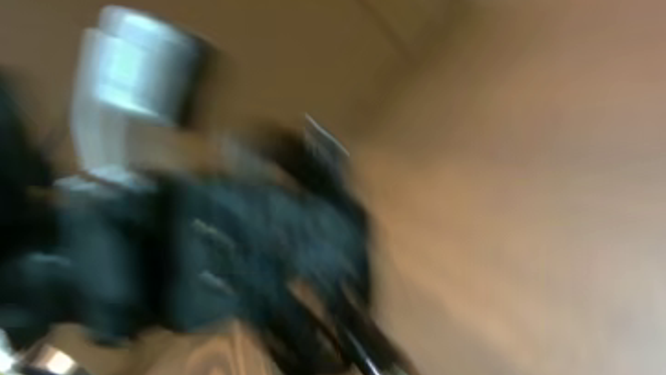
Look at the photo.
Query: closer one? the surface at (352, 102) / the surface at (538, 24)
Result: The surface at (538, 24).
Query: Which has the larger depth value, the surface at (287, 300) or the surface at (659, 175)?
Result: The surface at (659, 175).
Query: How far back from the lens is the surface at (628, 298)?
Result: 324 millimeters.
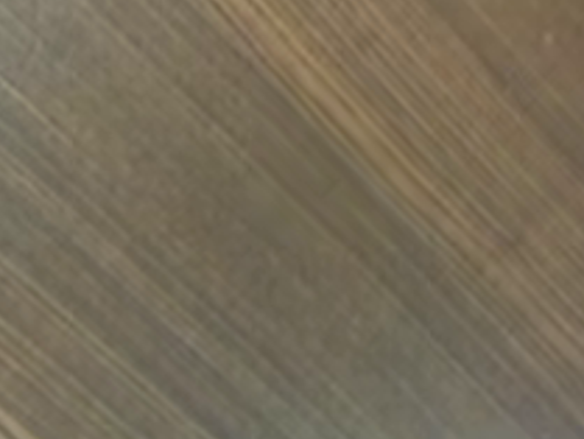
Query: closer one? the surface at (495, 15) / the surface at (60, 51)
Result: The surface at (60, 51).
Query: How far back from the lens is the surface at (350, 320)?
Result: 274 millimeters.
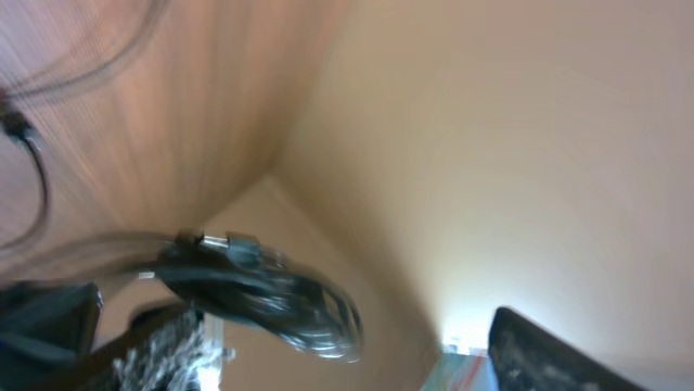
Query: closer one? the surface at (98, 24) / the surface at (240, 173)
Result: The surface at (98, 24).
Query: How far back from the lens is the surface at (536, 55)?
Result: 382 millimeters.
